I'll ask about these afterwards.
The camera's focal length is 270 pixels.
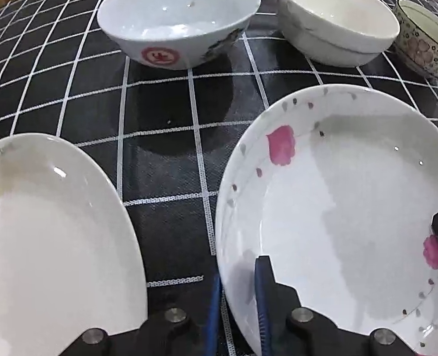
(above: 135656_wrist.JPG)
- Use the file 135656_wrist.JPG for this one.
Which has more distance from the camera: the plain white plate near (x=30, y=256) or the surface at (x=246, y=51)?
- The surface at (x=246, y=51) is more distant.
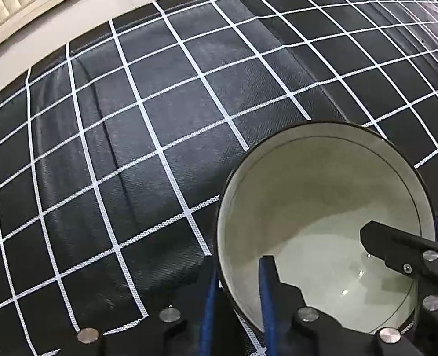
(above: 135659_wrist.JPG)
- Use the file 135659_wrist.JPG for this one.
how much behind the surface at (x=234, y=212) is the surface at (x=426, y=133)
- by 2.2 inches
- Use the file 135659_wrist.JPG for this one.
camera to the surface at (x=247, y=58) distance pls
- Around 7.9 inches.
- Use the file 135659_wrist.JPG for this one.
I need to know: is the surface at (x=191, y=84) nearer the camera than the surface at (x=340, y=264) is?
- no
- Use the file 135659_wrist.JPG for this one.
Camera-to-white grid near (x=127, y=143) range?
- About 7.0 inches from the camera.
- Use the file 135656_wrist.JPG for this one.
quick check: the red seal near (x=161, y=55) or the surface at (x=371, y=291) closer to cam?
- Should be the surface at (x=371, y=291).
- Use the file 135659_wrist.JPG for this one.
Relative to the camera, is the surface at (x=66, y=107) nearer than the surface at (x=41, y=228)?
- no
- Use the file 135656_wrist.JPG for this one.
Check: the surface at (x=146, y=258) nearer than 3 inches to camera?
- no
